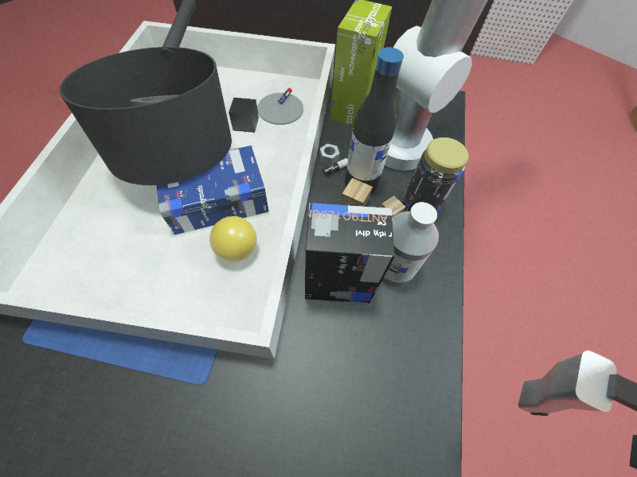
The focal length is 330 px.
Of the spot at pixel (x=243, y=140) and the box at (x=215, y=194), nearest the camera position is the box at (x=215, y=194).
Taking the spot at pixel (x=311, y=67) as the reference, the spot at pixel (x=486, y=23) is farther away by 39.1 in.
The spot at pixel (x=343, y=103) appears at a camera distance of 24.3 in.
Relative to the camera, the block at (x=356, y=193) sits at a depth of 20.6 in.
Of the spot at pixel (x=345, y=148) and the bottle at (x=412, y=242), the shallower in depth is the bottle at (x=412, y=242).
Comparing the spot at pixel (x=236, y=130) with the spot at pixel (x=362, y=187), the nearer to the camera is the spot at pixel (x=362, y=187).
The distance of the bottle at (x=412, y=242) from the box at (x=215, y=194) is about 11.2 in.
